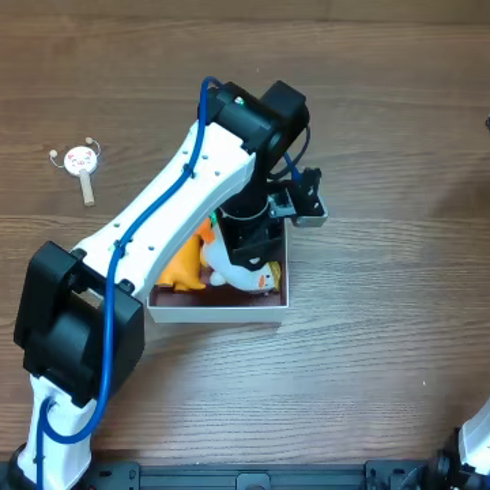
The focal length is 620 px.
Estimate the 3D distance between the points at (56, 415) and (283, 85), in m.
0.397
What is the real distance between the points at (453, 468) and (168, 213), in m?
0.459
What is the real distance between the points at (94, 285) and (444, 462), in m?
0.466
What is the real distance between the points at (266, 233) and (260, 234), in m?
0.006
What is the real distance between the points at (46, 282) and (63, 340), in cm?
6.1
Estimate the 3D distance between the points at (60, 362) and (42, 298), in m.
0.061
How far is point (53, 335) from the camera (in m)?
0.504
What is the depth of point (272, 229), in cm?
71.2
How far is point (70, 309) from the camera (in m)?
0.516
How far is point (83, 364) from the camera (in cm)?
49.0
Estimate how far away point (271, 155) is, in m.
0.576
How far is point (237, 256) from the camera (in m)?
0.709
